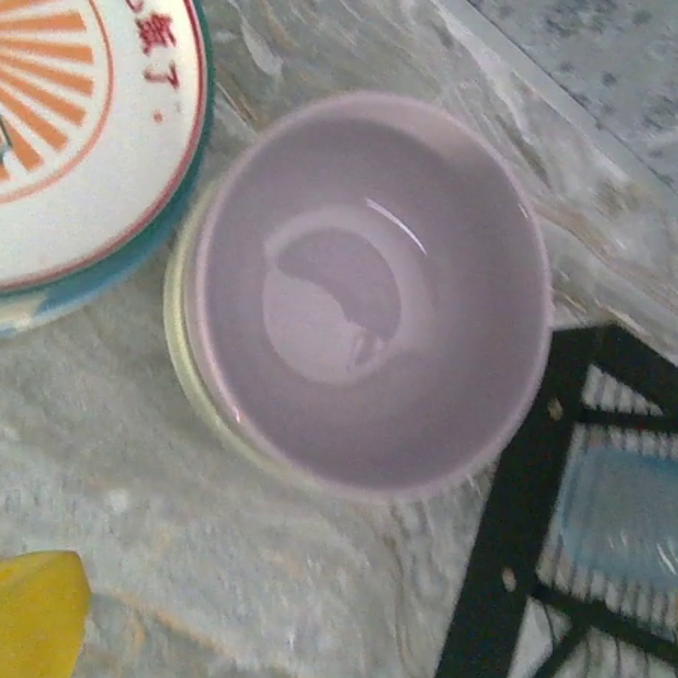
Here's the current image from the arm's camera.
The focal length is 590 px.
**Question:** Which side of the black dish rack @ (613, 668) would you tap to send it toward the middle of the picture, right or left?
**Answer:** right

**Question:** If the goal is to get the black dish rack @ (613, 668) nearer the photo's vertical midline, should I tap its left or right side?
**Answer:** right

